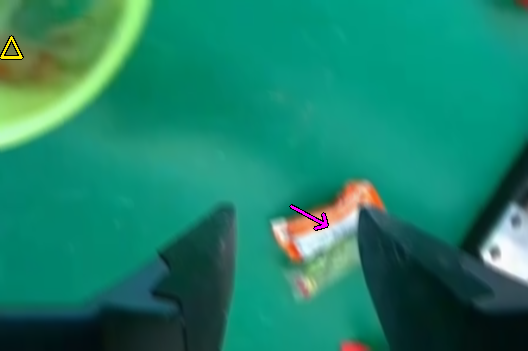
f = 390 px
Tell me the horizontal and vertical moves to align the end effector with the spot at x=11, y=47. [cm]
Slide 14.0 cm to the left and 4.2 cm up.

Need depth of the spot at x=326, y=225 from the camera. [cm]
Its depth is about 27.3 cm.

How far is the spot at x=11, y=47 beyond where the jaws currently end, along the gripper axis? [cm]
Looks like 10.3 cm.

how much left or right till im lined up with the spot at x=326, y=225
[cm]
For the spot at x=326, y=225: 2.9 cm to the right.

